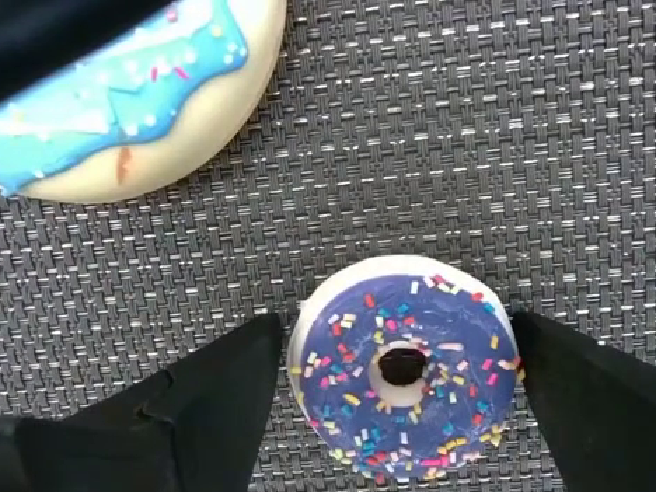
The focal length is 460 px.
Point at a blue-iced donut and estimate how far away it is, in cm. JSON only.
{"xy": [402, 348], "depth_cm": 9.2}
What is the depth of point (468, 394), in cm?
9.2
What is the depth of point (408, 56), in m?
0.095
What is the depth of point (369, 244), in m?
0.104
